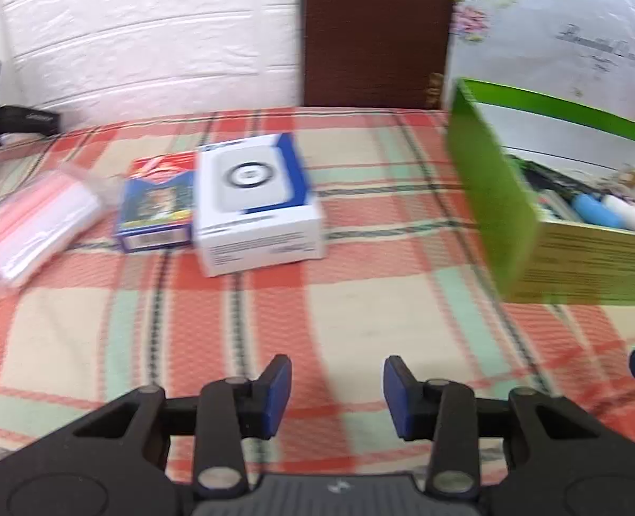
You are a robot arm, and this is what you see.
small blue box position in the image ... (158, 206)
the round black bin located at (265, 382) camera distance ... no round black bin in this image
the spot at pixel (389, 251) ↔ the open green box located at (495, 196) distance ... 7.9 centimeters
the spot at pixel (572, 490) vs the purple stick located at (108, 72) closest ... no purple stick visible
